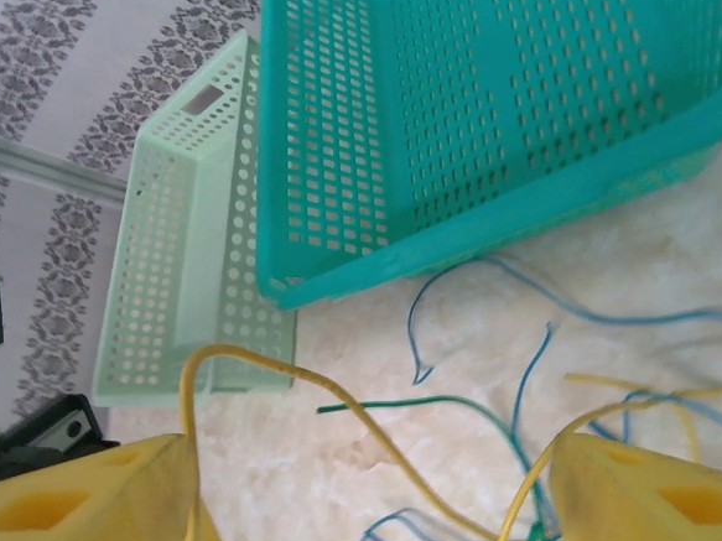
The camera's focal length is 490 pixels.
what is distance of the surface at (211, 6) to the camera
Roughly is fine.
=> 54 centimetres.
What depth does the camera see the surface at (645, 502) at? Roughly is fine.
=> 6 centimetres.
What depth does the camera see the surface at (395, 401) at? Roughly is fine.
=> 33 centimetres.
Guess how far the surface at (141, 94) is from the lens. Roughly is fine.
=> 66 centimetres.
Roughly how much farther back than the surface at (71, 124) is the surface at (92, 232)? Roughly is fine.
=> 11 centimetres.
